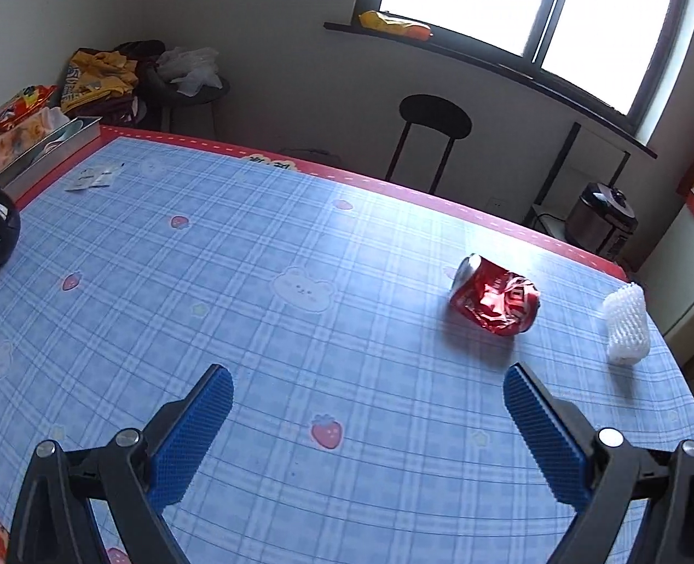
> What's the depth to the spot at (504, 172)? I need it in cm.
roughly 125.9 cm
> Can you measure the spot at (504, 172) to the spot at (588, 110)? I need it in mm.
roughly 484 mm
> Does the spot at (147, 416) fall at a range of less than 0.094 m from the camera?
no
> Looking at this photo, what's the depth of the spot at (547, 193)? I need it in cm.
roughly 128.1 cm
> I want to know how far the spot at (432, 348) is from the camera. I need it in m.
roughly 0.325 m
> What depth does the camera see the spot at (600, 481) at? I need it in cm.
roughly 4.6 cm
